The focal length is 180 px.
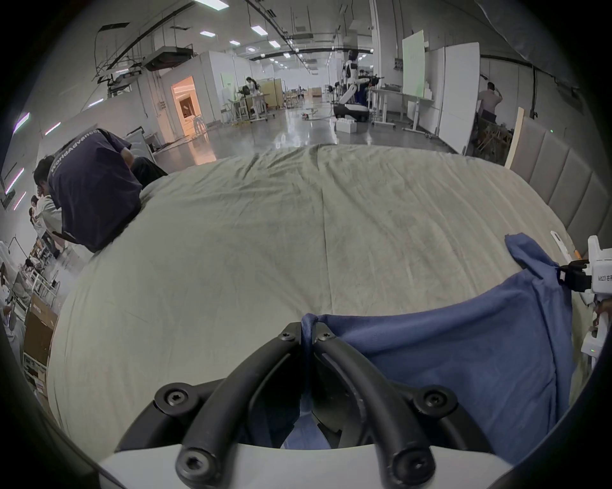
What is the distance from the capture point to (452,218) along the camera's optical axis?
28.4cm

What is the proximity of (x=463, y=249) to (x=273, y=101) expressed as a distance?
21.443ft

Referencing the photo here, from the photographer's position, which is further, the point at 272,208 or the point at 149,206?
the point at 149,206

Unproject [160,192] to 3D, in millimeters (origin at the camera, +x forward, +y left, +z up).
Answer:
(522, 549, 199)

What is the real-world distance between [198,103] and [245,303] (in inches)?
282.03

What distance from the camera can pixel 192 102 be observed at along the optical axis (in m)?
4.089

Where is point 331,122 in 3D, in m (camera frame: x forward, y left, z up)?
(2.958, -0.486, 2.361)

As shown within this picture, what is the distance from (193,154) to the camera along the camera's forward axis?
297.6 cm

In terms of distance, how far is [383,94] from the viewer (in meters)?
2.704

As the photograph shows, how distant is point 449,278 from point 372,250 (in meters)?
0.125

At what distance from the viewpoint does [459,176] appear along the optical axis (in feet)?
1.326

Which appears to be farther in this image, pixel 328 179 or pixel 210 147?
pixel 210 147

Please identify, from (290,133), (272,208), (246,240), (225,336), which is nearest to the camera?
(225,336)

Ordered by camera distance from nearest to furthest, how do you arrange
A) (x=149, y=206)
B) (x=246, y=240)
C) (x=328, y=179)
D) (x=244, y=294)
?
(x=244, y=294) → (x=246, y=240) → (x=328, y=179) → (x=149, y=206)

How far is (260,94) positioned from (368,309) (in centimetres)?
606.8

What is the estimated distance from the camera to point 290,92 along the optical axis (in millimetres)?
4451

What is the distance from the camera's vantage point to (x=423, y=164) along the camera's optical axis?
45.3cm

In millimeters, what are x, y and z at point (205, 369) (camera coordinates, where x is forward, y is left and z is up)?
(157, 117, -144)

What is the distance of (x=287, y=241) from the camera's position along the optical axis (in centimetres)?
28.0

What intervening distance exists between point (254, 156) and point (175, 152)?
498.0 cm

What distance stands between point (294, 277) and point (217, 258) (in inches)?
5.22

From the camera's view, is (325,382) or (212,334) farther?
(212,334)

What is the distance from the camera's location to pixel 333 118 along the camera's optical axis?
3221 millimetres
